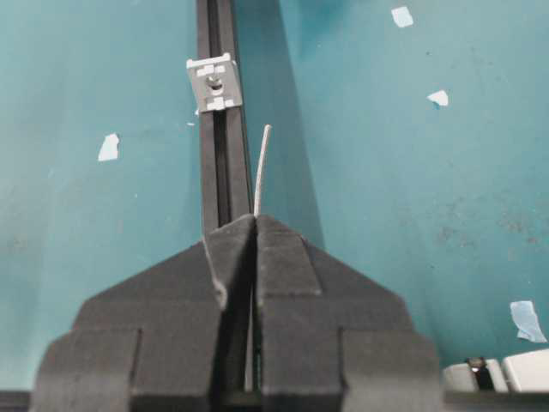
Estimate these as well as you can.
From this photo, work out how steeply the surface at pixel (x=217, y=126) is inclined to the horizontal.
~46 degrees

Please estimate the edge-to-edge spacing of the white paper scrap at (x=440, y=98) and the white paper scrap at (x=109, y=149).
~6.6 inches

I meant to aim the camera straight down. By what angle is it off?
~37 degrees

